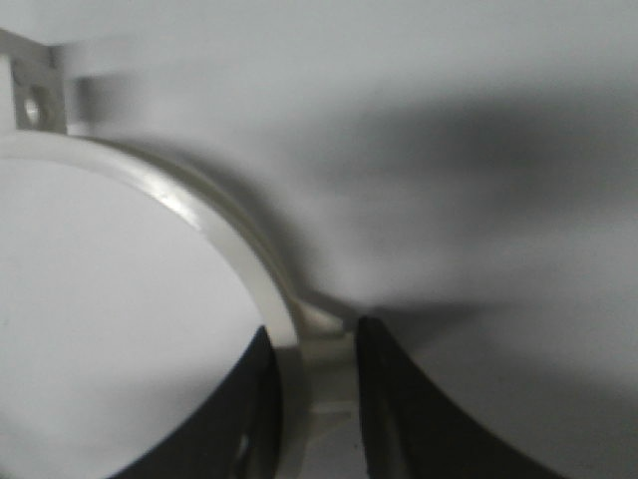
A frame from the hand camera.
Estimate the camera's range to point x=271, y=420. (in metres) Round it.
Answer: It's 0.07 metres away.
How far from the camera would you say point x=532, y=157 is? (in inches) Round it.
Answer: Depth: 5 inches.
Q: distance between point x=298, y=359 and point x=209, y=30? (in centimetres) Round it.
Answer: Roughly 8 centimetres in a straight line.
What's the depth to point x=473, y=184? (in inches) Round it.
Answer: Somewhere near 5 inches.
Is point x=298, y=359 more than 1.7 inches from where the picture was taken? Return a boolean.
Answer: true
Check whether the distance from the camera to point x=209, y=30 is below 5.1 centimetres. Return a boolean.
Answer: false
